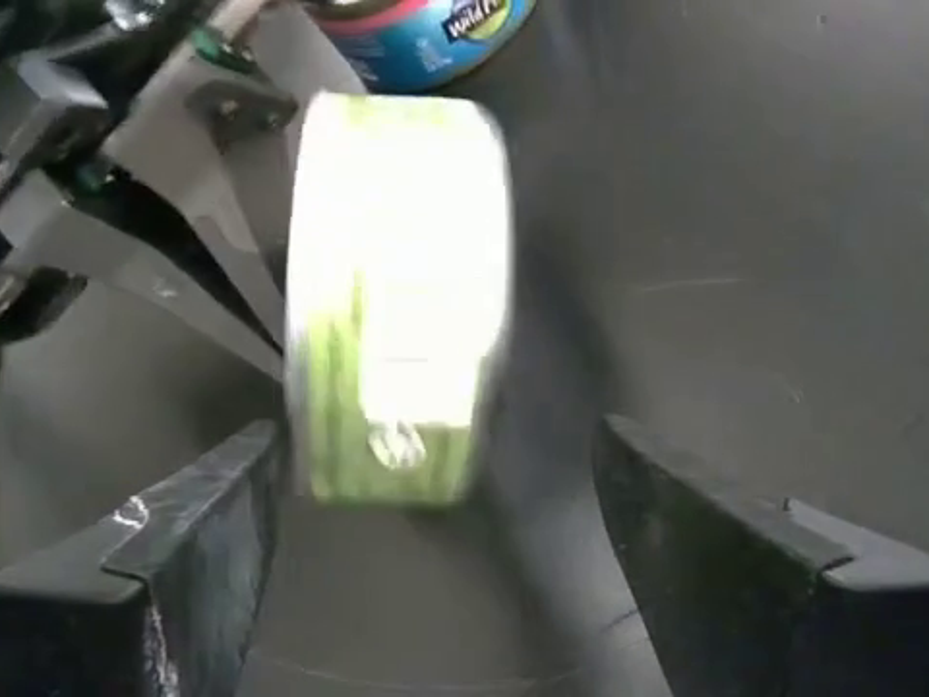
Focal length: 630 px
the can at <399, 281> measured width (cm): 4.0
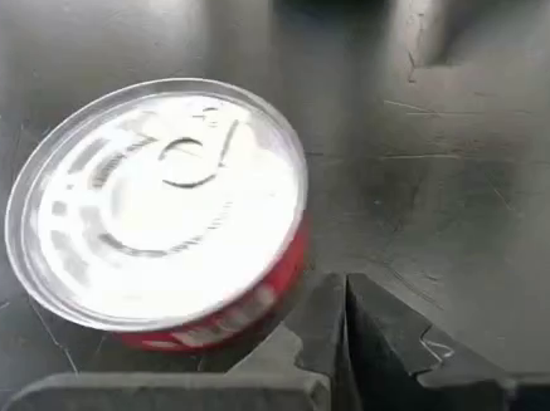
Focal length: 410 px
the silver lid at <159, 195> measured width (cm): 8.2
